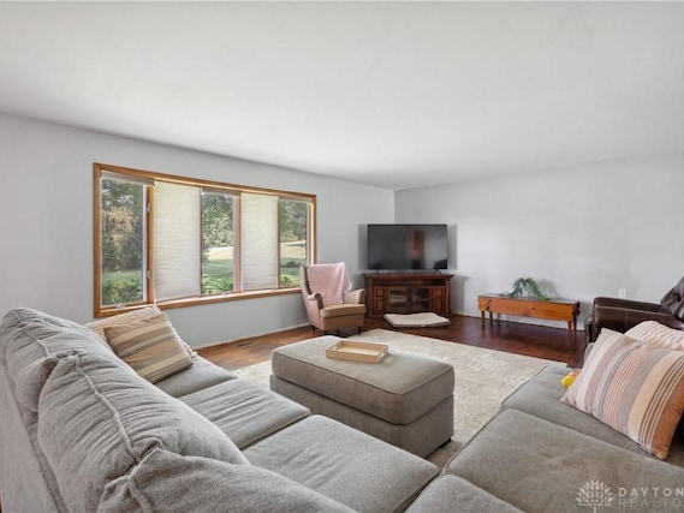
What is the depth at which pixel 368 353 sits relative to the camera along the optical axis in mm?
2126

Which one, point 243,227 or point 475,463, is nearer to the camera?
point 475,463

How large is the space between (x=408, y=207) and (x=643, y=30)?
4872mm

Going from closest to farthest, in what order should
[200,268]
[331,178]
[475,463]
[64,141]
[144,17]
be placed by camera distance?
[475,463] < [144,17] < [64,141] < [200,268] < [331,178]

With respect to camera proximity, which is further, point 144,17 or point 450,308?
point 450,308

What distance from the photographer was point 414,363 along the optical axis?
6.80 feet

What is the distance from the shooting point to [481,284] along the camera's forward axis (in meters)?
5.91

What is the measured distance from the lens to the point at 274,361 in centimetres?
231

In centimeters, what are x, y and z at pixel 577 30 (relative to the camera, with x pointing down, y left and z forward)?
(-119, -124, 187)

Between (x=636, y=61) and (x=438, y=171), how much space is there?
299 cm

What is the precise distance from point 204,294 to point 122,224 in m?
1.23

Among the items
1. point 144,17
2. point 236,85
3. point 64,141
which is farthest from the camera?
point 64,141

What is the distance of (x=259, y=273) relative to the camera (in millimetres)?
4688

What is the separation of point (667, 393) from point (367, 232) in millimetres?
4993

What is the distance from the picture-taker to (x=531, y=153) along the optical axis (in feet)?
14.0

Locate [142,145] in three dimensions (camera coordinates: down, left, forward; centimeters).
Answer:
(-115, 207, 347)

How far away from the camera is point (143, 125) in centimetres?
302

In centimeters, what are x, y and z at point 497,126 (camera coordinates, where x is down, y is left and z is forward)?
(-122, -145, 331)

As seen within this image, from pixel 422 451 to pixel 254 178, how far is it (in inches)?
146

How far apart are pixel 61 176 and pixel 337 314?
320cm

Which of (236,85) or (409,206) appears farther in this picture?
(409,206)

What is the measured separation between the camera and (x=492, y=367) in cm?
341

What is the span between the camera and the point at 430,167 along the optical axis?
4930mm
